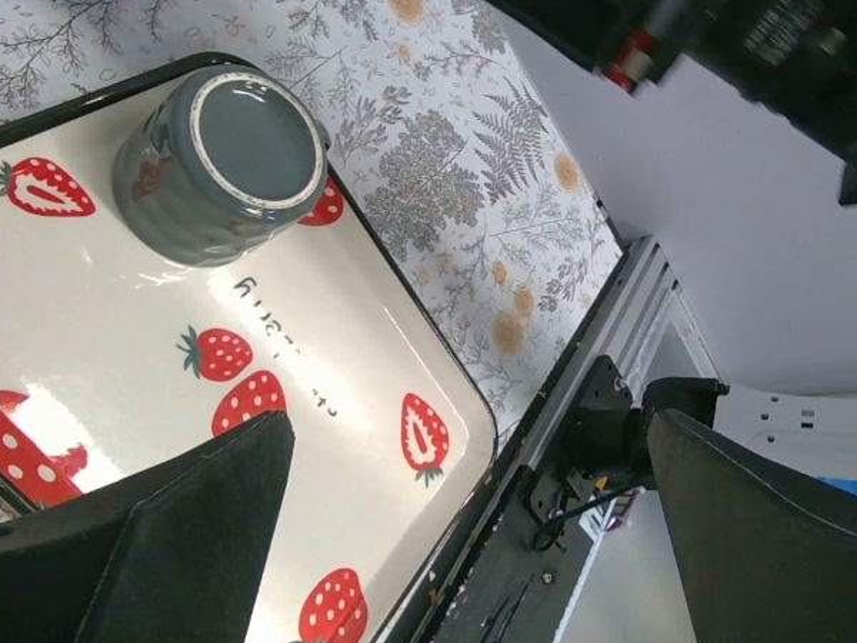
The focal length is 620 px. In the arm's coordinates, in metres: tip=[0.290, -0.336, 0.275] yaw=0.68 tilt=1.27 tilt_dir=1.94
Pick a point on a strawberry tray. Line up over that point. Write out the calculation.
Strawberry tray: at (82, 353)
Going straight down, the gripper lands at: (136, 461)
Error right in the image ≈ -0.034 m
Error up in the image ≈ 0.053 m
Image right, in the arm's axes = (cos(yaw), sin(yaw)) = (cos(0.68), sin(0.68)) = (0.778, 0.629)
Image up, in the arm's axes = (-sin(yaw), cos(yaw)) = (-0.629, 0.778)
Move = error right × image right + error up × image up = -0.034 × (0.778, 0.629) + 0.053 × (-0.629, 0.778) = (-0.060, 0.020) m
Target = tip + move = (0.290, -0.336) + (-0.060, 0.020) = (0.230, -0.316) m
Length of the move = √((-0.060)² + 0.020²) = 0.063 m
Already lined up (within 0.02 m)? 0.063 ≥ 0.02, so no
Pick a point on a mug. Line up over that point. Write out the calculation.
Mug: at (220, 166)
Going straight down, the gripper lands at: (136, 461)
Error right in the image ≈ -0.008 m (as if seen from straight overhead; perspective puts the point's pixel right of the landing spot)
Error up in the image ≈ 0.135 m
Image right, in the arm's axes = (cos(yaw), sin(yaw)) = (cos(0.68), sin(0.68)) = (0.778, 0.629)
Image up, in the arm's axes = (-sin(yaw), cos(yaw)) = (-0.629, 0.778)
Move = error right × image right + error up × image up = -0.008 × (0.778, 0.629) + 0.135 × (-0.629, 0.778) = (-0.091, 0.100) m
Target = tip + move = (0.290, -0.336) + (-0.091, 0.100) = (0.199, -0.236) m
Length of the move = √((-0.091)² + 0.100²) = 0.135 m
Already lined up (within 0.02 m)? 0.135 ≥ 0.02, so no
